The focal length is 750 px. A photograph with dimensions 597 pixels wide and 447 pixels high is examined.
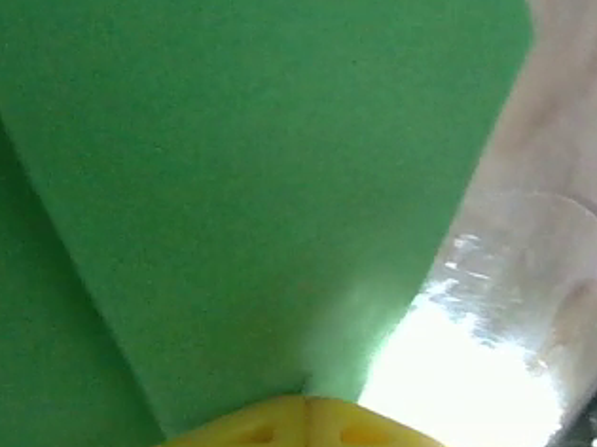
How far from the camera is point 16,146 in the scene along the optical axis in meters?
0.064

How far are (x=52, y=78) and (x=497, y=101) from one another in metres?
0.085

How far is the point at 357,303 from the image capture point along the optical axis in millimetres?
117

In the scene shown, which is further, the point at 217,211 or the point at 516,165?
the point at 516,165

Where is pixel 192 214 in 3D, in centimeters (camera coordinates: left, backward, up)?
(1.2, -8.2, 0.1)

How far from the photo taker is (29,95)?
0.062m

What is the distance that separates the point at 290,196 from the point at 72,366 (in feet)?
0.105

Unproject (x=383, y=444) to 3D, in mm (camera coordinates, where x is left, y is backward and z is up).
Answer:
(-9, -80, -23)

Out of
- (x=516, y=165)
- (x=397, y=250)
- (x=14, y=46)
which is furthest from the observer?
(x=516, y=165)

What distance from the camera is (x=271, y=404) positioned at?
0.294ft

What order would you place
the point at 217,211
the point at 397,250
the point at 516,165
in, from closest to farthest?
the point at 217,211
the point at 397,250
the point at 516,165

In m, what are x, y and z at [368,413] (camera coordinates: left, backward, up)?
(-0.008, -0.086, -0.021)

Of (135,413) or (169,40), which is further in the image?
(135,413)

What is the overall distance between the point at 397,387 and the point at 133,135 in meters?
0.097

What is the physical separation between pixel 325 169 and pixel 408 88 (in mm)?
18

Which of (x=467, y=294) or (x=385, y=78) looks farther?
(x=467, y=294)

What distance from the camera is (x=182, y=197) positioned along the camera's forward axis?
0.264 feet

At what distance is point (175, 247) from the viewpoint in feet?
0.273

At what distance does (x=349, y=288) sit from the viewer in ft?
0.372

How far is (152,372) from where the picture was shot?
9.0cm

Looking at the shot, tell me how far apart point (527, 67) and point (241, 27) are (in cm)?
7.5

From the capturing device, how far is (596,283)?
23.9cm

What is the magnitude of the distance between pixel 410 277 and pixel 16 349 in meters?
0.075
